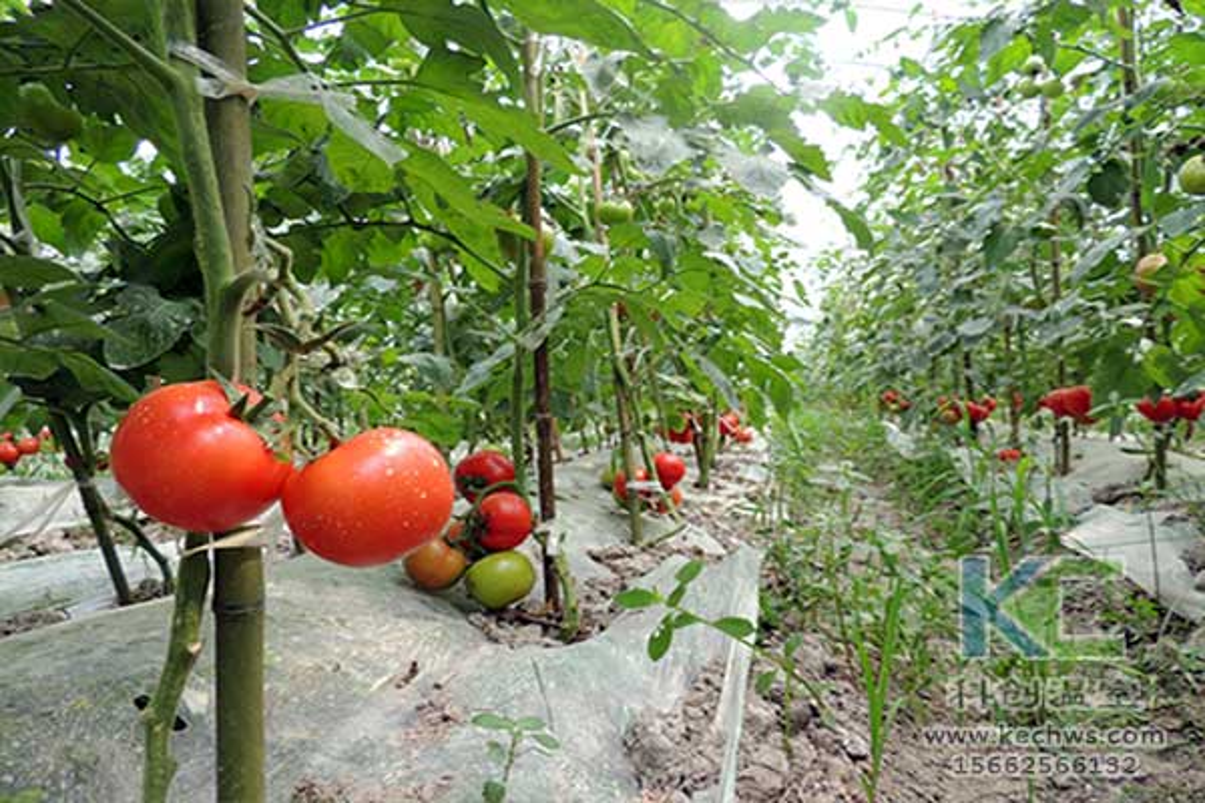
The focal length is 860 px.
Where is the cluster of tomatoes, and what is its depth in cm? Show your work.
Pixel: (248, 478)
Edges: (115, 442), (448, 514)
Span in the image = √((448 − 115)² + (514 − 442)²) = 341 px
Actual span ≈ 14.9 cm
Distance = focal length × actual span / span in the image = 860 × 14.9 / 341 = 37.6 cm
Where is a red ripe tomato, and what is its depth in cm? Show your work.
Pixel: (195, 460)
Edges: (121, 422), (274, 500)
Span in the image = √((274 − 121)² + (500 − 422)²) = 172 px
Actual span ≈ 7.2 cm
Distance = focal length × actual span / span in the image = 860 × 7.2 / 172 = 36.0 cm
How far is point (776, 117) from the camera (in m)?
0.662
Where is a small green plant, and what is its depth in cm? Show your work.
Pixel: (715, 625)
Edges: (627, 589), (826, 709)
Span in the image = √((826 − 627)² + (709 − 589)²) = 232 px
Actual span ≈ 18.7 cm
Distance = focal length × actual span / span in the image = 860 × 18.7 / 232 = 69.3 cm
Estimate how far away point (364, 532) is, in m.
0.386
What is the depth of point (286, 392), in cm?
38.8
